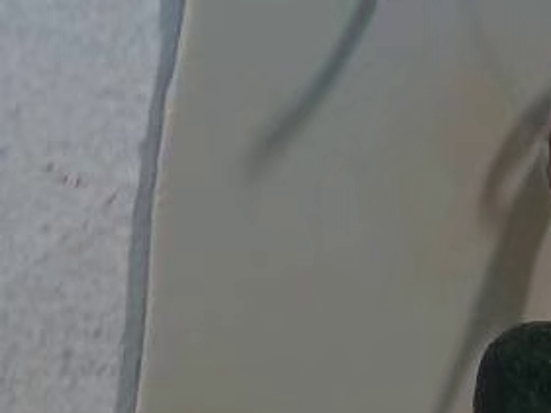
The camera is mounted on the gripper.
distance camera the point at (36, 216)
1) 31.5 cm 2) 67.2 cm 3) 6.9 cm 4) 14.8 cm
4)
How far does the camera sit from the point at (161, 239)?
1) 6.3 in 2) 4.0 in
1)
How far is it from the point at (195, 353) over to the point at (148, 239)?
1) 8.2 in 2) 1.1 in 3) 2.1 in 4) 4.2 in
2)
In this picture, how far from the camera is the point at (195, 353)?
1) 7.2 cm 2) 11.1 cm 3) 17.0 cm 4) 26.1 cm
3)
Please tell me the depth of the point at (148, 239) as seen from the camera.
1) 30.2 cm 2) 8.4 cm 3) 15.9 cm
3)
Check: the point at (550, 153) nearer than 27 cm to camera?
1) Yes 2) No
1)
